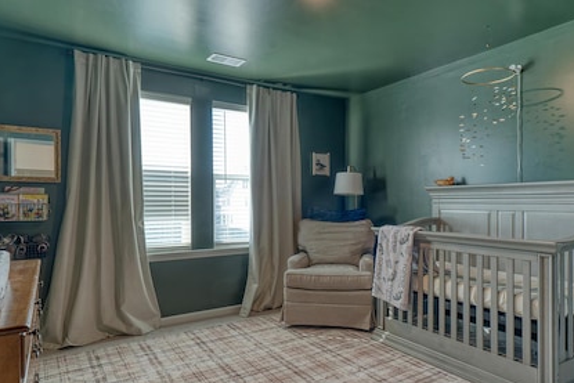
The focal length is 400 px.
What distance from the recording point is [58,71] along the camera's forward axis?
3.35 m

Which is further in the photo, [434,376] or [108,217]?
[108,217]

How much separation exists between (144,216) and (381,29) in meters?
2.48

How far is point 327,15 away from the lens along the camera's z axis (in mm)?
2643

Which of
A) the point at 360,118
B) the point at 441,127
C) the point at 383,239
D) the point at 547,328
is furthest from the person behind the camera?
the point at 360,118

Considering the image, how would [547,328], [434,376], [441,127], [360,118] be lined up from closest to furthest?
[547,328] → [434,376] → [441,127] → [360,118]

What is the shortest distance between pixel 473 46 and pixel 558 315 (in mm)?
2117

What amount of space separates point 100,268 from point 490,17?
3.42 m

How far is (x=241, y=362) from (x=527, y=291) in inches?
73.0

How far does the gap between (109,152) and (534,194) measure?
328 cm

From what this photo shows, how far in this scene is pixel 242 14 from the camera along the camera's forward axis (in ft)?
8.68

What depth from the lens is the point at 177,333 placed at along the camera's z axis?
3.41 meters

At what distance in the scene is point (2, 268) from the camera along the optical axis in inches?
46.0

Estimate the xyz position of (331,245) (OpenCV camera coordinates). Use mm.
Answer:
(439, 522, 3827)

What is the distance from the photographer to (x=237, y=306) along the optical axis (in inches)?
158

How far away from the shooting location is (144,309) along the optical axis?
350cm

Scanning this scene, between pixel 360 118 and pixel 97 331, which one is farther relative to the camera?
pixel 360 118

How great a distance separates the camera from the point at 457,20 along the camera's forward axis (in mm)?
2627

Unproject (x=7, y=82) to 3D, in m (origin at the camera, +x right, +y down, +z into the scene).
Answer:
(-2.01, -0.79, 3.18)

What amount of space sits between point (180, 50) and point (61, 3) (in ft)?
2.87

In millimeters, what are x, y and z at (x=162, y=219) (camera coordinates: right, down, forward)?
(-1105, 257, 3761)

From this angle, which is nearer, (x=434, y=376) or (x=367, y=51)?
(x=434, y=376)

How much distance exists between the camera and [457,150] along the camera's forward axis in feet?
11.2
